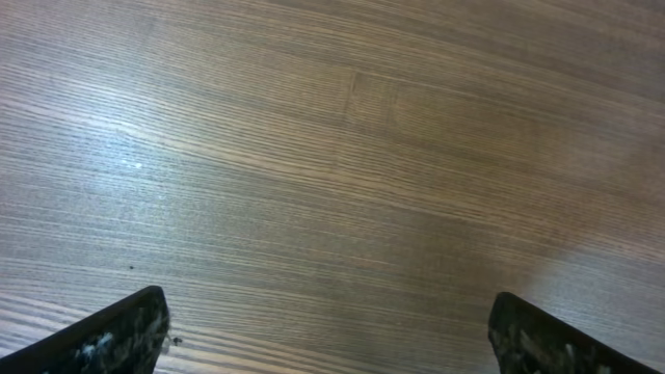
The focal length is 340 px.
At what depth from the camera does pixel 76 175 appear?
24.1cm

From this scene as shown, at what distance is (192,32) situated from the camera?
0.27m

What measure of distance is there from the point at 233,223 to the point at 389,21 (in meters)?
0.21

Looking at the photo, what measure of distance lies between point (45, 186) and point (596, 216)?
17.40 inches

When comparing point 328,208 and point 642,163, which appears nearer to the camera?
point 328,208

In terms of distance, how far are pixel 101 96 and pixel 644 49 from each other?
48.6 cm

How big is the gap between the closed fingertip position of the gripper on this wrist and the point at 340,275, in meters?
0.17

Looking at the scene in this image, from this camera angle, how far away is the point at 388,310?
10.20 inches

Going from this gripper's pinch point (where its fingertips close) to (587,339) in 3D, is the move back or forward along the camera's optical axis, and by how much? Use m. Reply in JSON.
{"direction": "back", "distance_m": 0.029}

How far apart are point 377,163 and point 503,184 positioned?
11.1 cm

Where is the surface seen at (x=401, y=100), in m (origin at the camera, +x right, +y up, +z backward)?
(0.057, 0.074, -0.282)

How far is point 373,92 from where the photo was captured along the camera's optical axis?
0.28 meters

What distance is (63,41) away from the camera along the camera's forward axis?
25.1 cm

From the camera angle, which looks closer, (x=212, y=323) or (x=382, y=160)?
(x=212, y=323)

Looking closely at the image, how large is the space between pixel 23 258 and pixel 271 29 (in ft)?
0.81

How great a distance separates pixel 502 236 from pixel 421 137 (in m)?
0.11

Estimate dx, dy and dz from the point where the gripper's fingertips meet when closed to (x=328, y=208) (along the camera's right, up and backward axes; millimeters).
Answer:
(-2, 18, -167)

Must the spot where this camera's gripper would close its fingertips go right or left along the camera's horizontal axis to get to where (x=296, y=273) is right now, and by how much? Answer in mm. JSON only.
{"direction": "left", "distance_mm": 26}

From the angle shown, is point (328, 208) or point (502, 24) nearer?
point (328, 208)

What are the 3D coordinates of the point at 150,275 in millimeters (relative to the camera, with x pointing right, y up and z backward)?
(-131, -63, -239)

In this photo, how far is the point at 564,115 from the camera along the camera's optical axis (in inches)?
11.88

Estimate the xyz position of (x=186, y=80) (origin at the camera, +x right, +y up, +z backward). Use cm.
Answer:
(-11.4, 8.4, -26.0)

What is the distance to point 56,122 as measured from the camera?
0.24 meters

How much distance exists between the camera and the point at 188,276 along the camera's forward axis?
24.3 cm

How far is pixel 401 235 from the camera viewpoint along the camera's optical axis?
268mm
